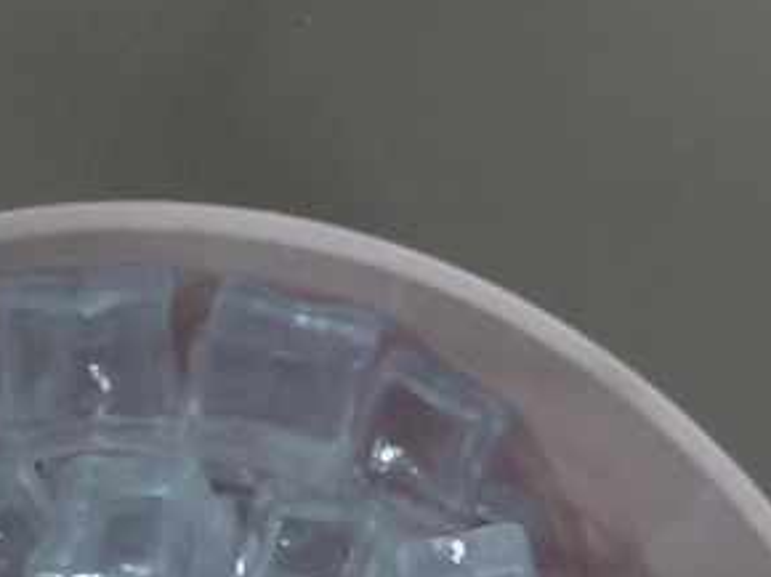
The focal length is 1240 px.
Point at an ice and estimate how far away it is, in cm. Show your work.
Pixel: (277, 362)
Endpoints: (256, 477), (294, 300)
Size in pixels = √((294 − 256)² + (477 − 300)²) = 181 px
Physical size ≈ 2.5 cm
Distance from the camera = focal length × physical size ÷ size in pixels = 1240 × 2.5 ÷ 181 = 17.1 cm
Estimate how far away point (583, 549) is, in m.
0.178
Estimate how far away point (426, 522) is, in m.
0.173
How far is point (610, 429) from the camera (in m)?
0.159
